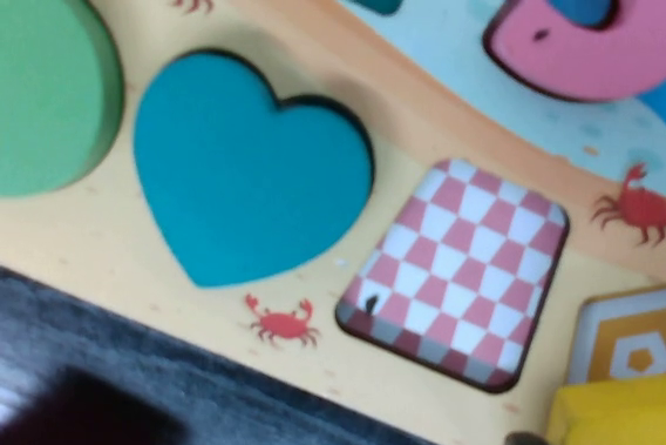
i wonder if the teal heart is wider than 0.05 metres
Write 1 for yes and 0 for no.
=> 0
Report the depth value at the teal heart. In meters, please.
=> About 0.102 metres.
